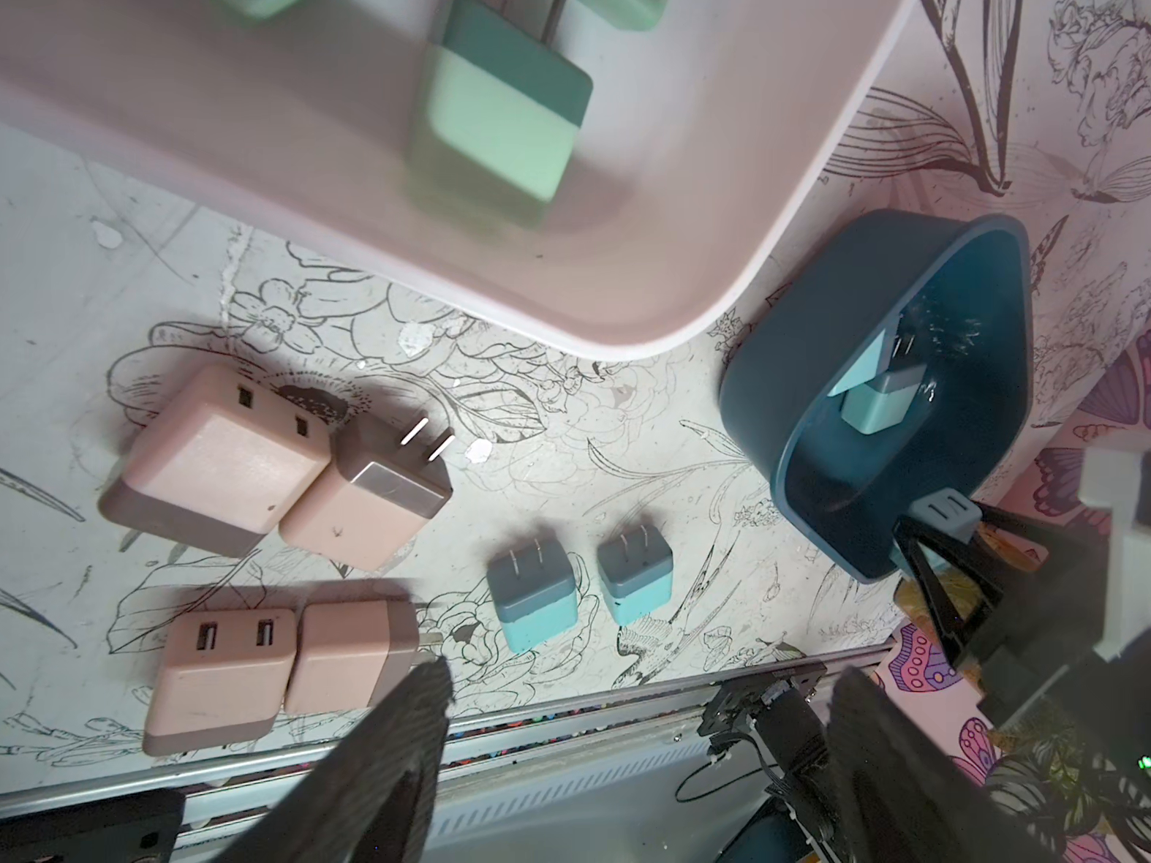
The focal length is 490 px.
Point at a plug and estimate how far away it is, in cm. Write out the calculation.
Location: (229, 651)
Opposite edges: (216, 611), (220, 745)
Apparent size = √((220 - 216)² + (745 - 611)²) = 134 px
True size ≈ 5.1 cm
Distance from the camera = focal length · true size / apparent size = 490 · 5.1 / 134 = 18.6 cm
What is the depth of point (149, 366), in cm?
14.8
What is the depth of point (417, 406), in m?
0.20
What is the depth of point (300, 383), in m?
0.17
